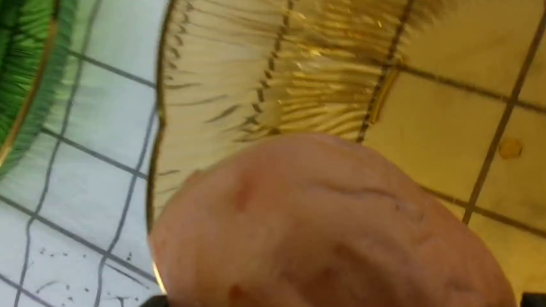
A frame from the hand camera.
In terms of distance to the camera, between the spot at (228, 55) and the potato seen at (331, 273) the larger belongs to the spot at (228, 55).
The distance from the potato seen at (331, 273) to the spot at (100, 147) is 8.0 inches.
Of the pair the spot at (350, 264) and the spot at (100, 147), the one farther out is the spot at (100, 147).
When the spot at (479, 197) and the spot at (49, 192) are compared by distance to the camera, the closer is the spot at (479, 197).
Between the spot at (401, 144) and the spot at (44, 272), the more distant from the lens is the spot at (44, 272).
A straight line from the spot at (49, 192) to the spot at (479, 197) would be 8.0 inches long.
